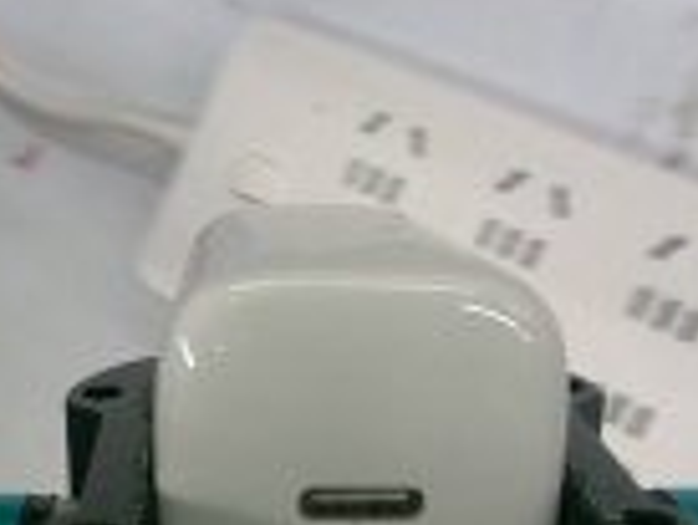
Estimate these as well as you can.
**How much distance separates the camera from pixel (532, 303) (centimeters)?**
~8.6 cm

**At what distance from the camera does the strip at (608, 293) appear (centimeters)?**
~27.8 cm

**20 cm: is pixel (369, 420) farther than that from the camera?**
no

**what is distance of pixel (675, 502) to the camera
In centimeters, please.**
~9.3 cm

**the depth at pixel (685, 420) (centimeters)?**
~26.6 cm

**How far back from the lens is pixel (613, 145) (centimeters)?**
~31.2 cm

